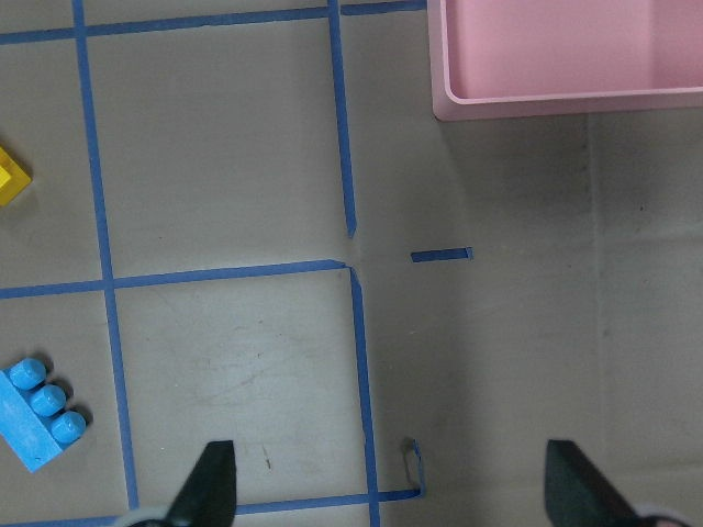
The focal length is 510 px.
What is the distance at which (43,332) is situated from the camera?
500 millimetres

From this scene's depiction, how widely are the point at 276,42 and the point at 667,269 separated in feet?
1.452

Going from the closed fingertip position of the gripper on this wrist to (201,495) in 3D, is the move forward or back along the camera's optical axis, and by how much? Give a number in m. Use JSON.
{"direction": "back", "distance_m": 0.044}

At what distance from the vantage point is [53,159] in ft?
1.601

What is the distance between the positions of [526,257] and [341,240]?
184 mm

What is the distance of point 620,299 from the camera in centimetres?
50.7

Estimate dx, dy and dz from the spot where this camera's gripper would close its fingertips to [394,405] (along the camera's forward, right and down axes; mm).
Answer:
(350, 28, 83)

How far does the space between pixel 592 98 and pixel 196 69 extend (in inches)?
13.89

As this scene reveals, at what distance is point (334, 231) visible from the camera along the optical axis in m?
0.498

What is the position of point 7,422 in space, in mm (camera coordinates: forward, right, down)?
(476, -326, 147)

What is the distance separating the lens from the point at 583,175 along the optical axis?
498 millimetres

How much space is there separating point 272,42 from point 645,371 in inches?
19.29

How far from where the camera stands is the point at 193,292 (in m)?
0.499

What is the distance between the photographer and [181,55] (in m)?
0.483

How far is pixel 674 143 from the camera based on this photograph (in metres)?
0.497

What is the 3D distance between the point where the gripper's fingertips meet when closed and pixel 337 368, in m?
0.351

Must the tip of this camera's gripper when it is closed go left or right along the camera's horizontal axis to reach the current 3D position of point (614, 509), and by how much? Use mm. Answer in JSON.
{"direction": "right", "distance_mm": 44}

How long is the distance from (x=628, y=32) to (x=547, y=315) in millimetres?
284

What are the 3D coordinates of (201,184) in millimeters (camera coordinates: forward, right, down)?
(492, -148, -78)

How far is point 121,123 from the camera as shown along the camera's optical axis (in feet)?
1.597

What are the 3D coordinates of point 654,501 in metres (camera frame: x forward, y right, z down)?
(0.522, 0.308, 0.243)

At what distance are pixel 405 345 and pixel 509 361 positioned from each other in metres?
0.105
